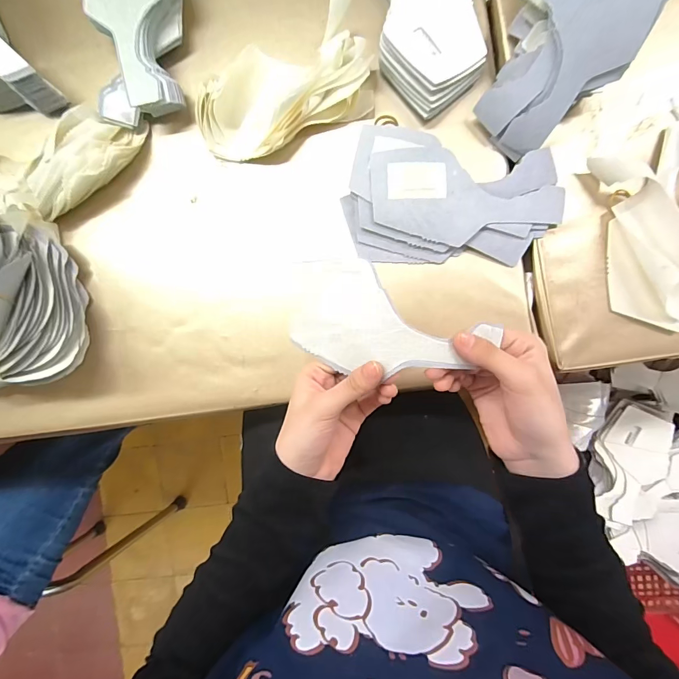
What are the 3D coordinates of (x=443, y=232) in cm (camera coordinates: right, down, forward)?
(10.0, -10.3, 36.9)

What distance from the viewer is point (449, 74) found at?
13.85 inches

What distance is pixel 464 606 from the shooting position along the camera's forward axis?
290 mm

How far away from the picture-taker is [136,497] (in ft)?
3.734

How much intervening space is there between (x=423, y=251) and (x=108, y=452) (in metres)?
0.674

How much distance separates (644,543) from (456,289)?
59.0 centimetres

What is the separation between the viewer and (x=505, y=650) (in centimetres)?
25.4

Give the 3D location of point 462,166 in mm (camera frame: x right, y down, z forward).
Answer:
(119, -168, 371)

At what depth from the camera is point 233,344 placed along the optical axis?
1.330 ft

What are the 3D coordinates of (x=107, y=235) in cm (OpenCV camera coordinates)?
(-25.1, -11.3, 41.1)

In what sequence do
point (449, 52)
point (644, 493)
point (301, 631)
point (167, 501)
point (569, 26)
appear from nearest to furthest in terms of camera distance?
point (301, 631) → point (569, 26) → point (449, 52) → point (644, 493) → point (167, 501)

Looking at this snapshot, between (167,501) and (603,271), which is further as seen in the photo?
(167,501)

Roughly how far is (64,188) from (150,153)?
0.092m

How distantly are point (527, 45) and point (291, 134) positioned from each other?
225 mm

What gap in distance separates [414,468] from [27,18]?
664 millimetres

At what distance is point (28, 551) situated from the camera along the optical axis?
0.596m

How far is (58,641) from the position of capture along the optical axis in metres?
1.168

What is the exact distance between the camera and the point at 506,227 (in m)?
0.366

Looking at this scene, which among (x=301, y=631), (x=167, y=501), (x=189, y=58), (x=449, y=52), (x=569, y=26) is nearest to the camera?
(x=301, y=631)

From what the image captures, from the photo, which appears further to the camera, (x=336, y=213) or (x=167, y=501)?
(x=167, y=501)

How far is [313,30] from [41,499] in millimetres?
758

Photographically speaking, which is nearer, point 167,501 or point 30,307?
point 30,307

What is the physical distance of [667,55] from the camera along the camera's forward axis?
14.09 inches
